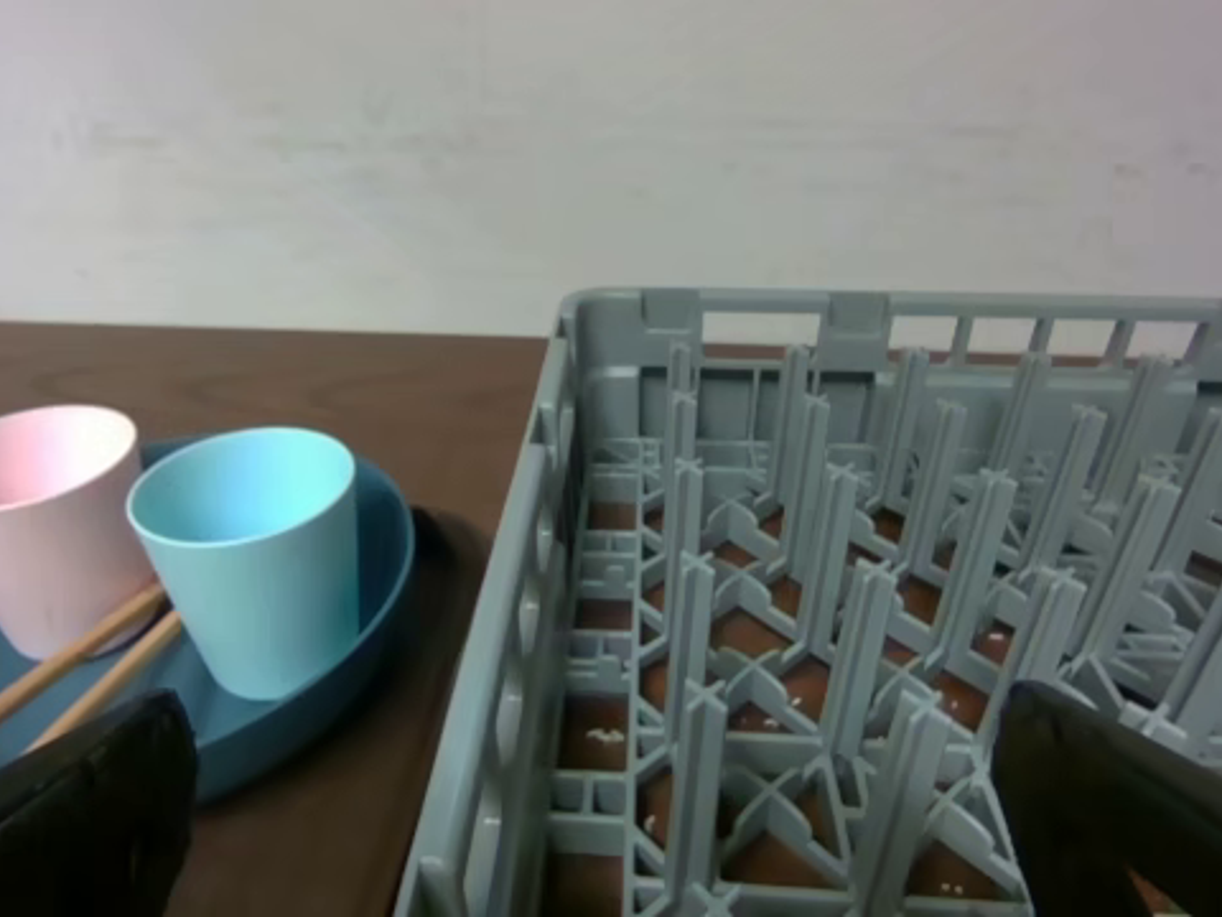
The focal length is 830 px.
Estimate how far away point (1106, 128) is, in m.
0.513
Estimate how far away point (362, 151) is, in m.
0.567
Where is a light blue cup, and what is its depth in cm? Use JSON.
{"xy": [240, 508], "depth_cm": 31.6}
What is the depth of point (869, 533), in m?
0.358
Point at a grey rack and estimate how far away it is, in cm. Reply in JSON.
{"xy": [782, 691], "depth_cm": 29.4}
